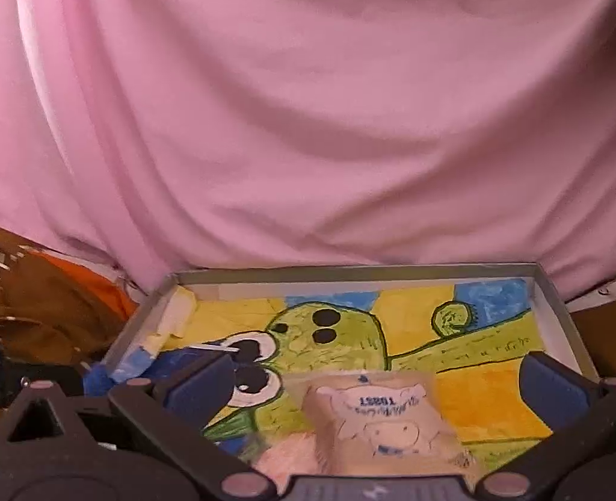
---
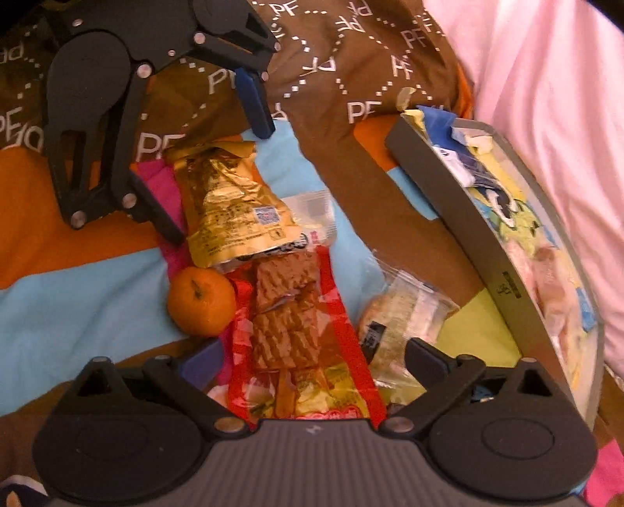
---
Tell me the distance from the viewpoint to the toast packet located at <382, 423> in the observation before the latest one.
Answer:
223 millimeters
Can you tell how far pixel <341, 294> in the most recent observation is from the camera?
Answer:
173 millimeters
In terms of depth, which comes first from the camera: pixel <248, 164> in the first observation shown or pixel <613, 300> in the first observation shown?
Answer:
pixel <613, 300> in the first observation shown
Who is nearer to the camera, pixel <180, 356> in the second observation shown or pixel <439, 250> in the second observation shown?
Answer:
pixel <180, 356> in the second observation shown
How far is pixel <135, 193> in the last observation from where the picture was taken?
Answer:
115 millimeters
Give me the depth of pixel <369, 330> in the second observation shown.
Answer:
155 millimeters
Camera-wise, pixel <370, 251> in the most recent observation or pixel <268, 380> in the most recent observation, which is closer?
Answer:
pixel <268, 380> in the most recent observation
